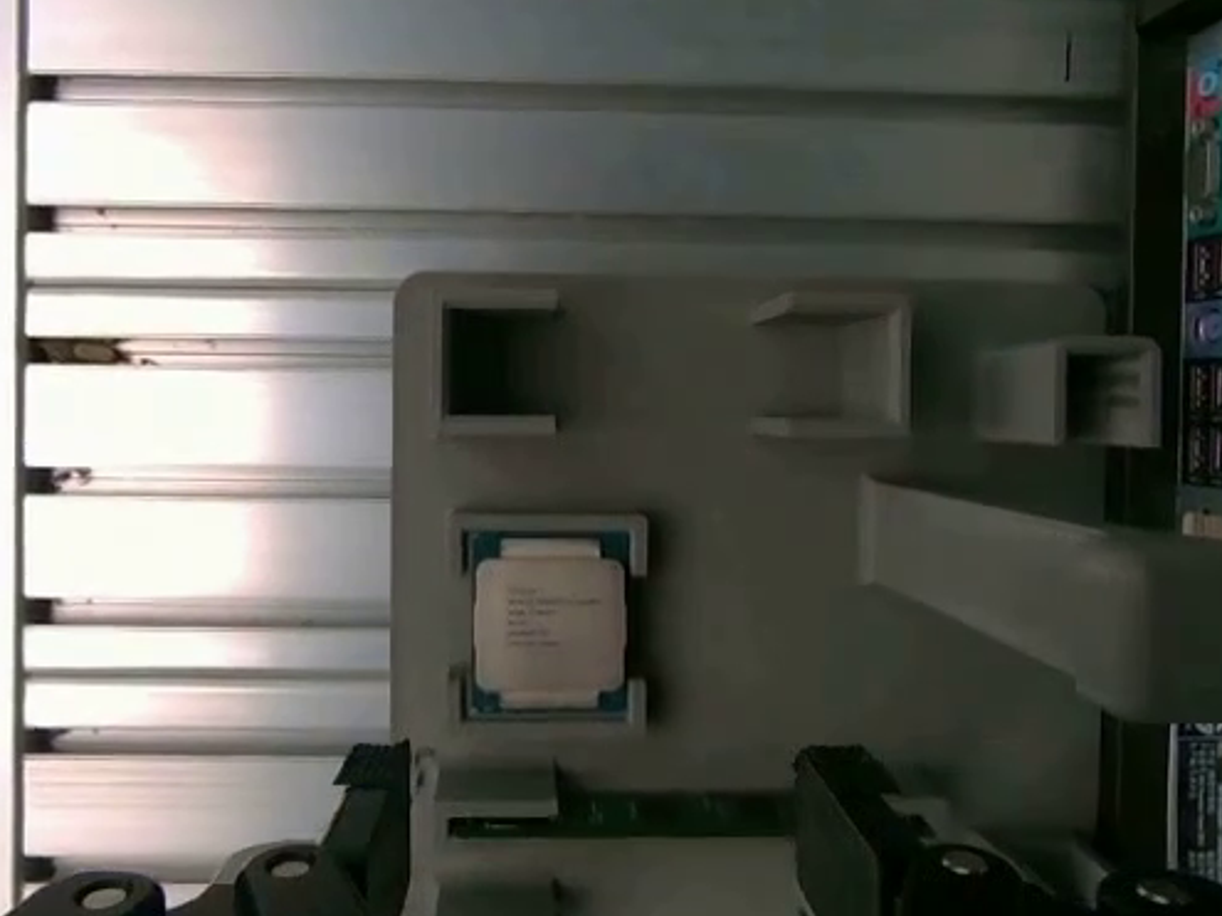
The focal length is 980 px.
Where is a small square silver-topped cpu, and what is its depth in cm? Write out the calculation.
Position in the image: (551, 598)
Edge pixels: (550, 541), (550, 707)
Size in pixels = 707 - 541 = 166 px
True size ≈ 4.8 cm
Distance from the camera = focal length * true size / size in pixels = 980 * 4.8 / 166 = 28.3 cm
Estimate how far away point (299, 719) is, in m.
0.297
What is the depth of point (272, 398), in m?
0.296
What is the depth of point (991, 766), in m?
0.297
